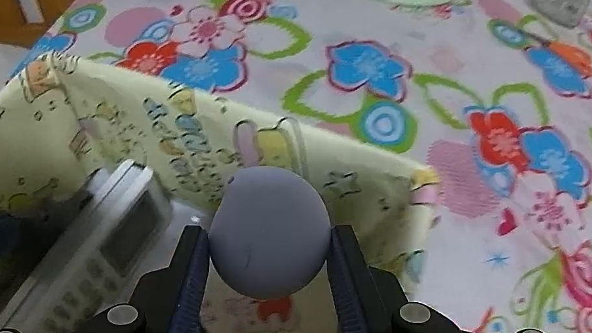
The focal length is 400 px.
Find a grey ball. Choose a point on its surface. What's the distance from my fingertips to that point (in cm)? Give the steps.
Where the fingertips would meet: pixel (270, 247), depth: about 12.9 cm
Grey ball: pixel (268, 235), depth: about 11.4 cm
Forward = object depth - fingertip depth = 11.4 - 12.9 = -1.5 cm
Right of the fingertips: about -0.1 cm
Down from the fingertips: about -0.8 cm
Distance = sqrt(forward^2 + right^2 + down^2) = sqrt((-1.5)^2 + (-0.1)^2 + (-0.8)^2) = 1.7 cm
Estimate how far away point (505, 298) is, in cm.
19.3
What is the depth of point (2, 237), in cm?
13.2
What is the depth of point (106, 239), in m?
0.172
